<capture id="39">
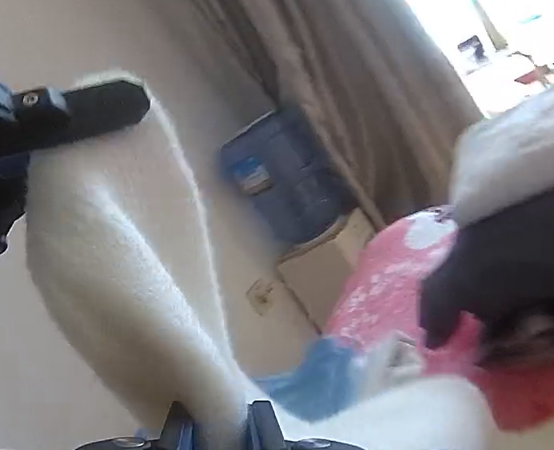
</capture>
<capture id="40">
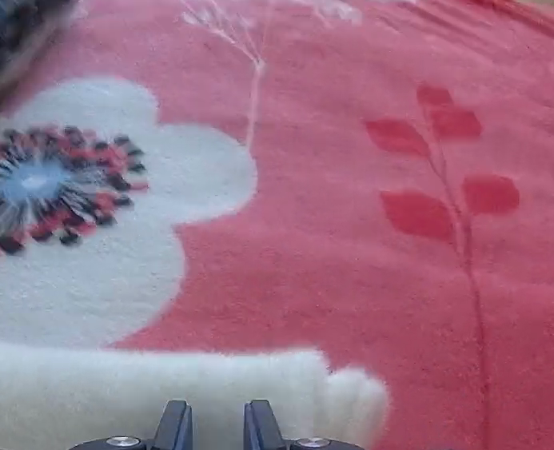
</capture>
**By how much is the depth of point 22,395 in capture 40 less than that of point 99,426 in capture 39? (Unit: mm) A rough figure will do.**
1115 mm

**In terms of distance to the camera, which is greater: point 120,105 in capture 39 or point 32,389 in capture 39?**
point 32,389 in capture 39

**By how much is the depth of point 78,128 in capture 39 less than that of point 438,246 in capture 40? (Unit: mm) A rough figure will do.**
197 mm

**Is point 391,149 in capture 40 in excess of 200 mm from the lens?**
yep

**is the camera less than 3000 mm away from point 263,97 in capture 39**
yep

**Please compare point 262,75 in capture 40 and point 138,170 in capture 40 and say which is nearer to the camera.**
point 138,170 in capture 40

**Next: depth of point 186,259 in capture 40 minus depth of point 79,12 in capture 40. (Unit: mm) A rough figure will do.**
-209 mm

